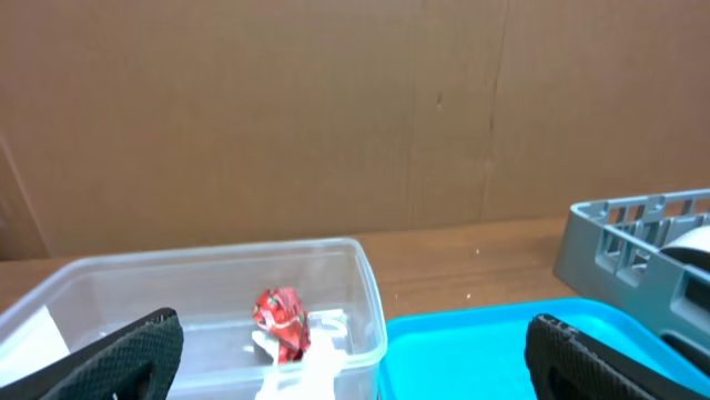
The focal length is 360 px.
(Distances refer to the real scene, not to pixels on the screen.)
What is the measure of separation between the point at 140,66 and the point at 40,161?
22.0 centimetres

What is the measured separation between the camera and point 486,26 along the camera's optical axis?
557mm

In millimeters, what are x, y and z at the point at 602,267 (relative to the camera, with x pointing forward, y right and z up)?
(450, 311, -83)

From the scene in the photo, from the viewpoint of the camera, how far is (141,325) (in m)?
0.080

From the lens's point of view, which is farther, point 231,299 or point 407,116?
point 407,116

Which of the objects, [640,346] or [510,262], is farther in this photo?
[510,262]

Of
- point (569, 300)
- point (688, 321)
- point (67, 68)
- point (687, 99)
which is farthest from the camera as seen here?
point (687, 99)

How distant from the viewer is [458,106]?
597mm

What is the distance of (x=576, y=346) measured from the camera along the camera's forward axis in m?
0.076

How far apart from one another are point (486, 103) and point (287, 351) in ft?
1.628

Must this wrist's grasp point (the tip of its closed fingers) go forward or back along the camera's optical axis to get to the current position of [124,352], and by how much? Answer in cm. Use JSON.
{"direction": "back", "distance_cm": 2.3}

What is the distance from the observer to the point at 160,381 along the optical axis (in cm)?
8.6

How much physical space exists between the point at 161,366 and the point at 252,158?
1.719 feet

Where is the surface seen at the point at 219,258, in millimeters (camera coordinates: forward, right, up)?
(395, -151, -63)

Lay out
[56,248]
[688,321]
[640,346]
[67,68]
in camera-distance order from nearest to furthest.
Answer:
[688,321]
[640,346]
[67,68]
[56,248]

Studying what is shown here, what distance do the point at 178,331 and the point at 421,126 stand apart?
55.4 cm

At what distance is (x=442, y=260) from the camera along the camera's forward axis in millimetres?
570

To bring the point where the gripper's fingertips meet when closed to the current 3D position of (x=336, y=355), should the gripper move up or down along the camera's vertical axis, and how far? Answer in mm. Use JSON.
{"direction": "down", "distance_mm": 132}

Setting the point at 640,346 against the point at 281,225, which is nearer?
the point at 640,346

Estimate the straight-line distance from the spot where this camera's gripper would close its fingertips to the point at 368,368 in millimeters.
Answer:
178

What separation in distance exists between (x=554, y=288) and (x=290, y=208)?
0.424m

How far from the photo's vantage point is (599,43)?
0.593 meters

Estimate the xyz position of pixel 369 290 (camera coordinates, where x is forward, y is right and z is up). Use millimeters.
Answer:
(326, 12, -81)

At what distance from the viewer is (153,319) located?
0.084 metres

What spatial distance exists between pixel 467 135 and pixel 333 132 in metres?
0.231

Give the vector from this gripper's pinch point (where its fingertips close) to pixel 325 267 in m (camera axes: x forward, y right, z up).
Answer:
(0.323, -0.035, -0.043)

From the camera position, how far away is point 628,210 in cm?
52.6
